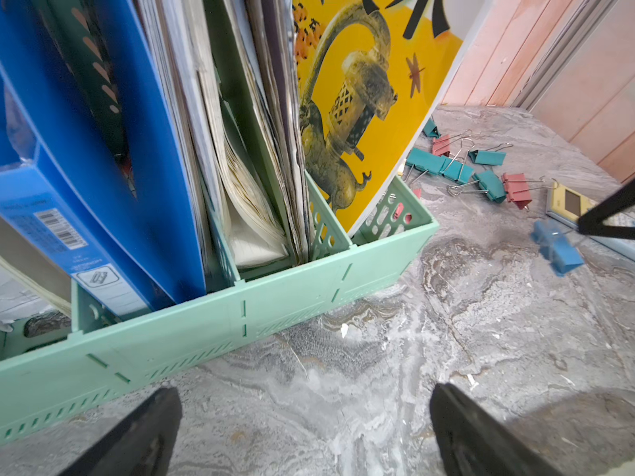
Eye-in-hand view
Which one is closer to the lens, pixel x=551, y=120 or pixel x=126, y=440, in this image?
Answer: pixel x=126, y=440
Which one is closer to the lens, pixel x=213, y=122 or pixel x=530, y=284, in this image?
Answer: pixel x=213, y=122
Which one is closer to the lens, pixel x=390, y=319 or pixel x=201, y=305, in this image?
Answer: pixel x=201, y=305
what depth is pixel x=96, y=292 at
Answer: approximately 126 mm
